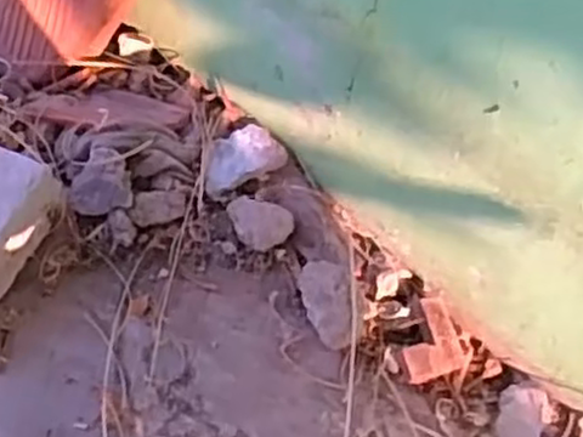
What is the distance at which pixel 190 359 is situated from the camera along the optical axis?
103.4 cm

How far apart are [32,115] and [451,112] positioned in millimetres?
598

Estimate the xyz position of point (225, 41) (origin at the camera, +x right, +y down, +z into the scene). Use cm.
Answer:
(-8.9, -23.8, 113.8)

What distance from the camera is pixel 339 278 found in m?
1.051

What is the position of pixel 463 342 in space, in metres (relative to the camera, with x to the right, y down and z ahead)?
(0.208, 0.151, 1.090)

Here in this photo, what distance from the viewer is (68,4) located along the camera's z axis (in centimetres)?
119.9

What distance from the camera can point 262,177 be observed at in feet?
3.830

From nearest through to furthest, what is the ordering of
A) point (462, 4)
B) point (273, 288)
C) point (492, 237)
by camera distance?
1. point (462, 4)
2. point (492, 237)
3. point (273, 288)

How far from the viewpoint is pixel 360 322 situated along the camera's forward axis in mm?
1056

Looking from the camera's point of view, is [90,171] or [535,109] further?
[90,171]

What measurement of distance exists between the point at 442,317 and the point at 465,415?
116 mm

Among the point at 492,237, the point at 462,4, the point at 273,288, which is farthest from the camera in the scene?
the point at 273,288

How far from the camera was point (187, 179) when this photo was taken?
1.166 metres

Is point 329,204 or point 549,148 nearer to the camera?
point 549,148

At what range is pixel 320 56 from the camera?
1.039 meters

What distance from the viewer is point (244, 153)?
1161 mm

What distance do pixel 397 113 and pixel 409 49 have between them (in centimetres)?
9.2

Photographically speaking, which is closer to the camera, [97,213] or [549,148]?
[549,148]

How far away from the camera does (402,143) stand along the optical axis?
99.8 cm

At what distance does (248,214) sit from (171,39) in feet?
1.109

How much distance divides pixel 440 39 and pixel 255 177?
0.369m

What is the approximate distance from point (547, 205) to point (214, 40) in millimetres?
495

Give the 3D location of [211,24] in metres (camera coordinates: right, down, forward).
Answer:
(-0.107, -0.262, 1.140)
